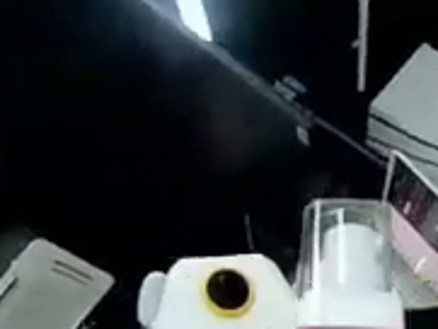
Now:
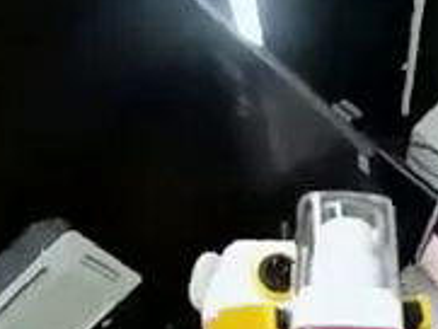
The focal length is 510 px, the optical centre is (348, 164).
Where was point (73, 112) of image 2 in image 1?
[28, 120]
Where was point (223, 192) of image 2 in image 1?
[178, 188]
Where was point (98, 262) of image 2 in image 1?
[68, 267]
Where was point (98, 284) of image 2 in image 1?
[71, 289]
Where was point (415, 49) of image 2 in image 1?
[364, 25]
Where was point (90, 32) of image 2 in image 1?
[37, 38]
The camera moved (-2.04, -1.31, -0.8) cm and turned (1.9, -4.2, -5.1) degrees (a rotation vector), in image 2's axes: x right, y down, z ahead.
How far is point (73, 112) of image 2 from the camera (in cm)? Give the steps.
Same point in image 1: (28, 120)
Lens distortion: too large to triangulate
Estimated depth ≈ 210.0 cm
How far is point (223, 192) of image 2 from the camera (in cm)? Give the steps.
Same point in image 1: (178, 188)
Lens distortion: too large to triangulate
Estimated depth ≈ 334.9 cm
